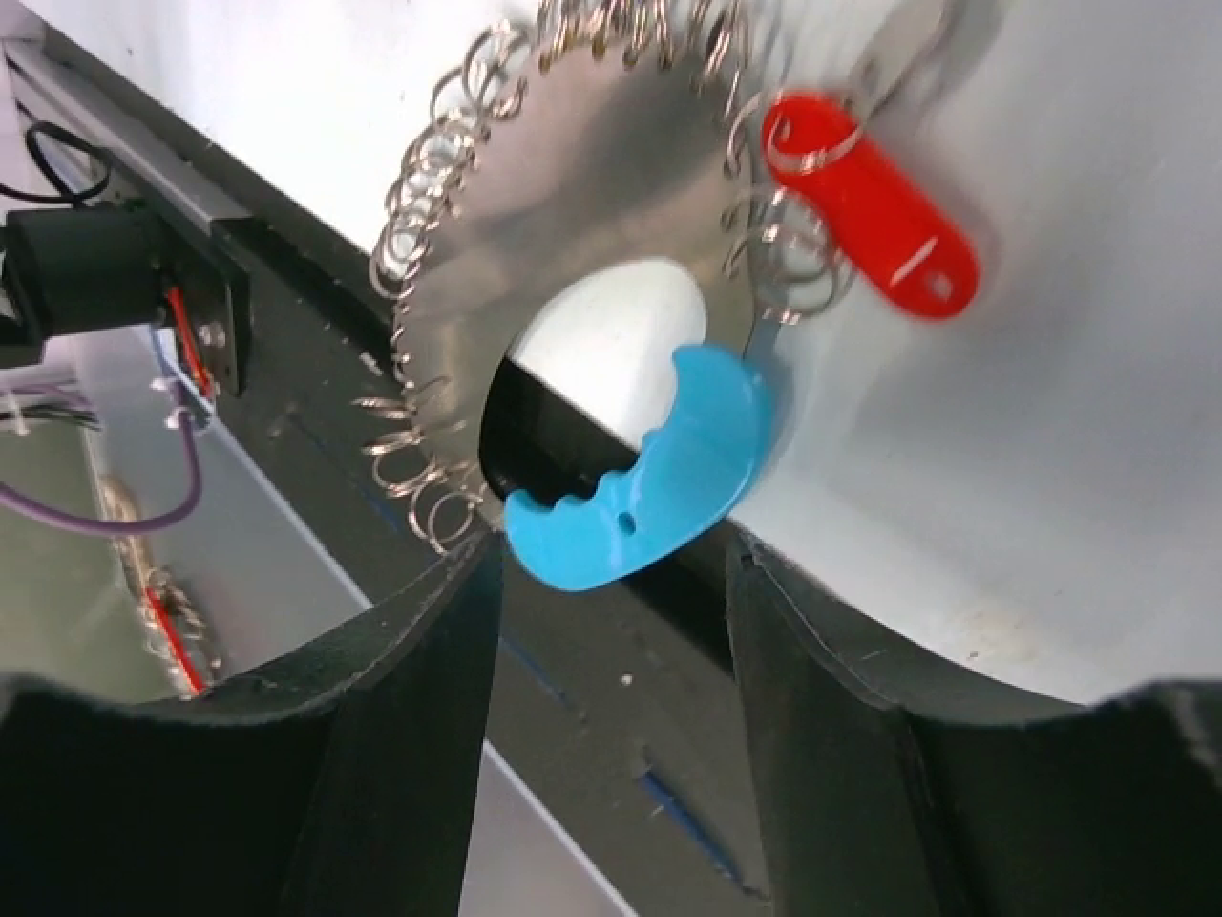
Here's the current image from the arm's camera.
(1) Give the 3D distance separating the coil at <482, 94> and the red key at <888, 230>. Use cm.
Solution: roughly 13 centimetres
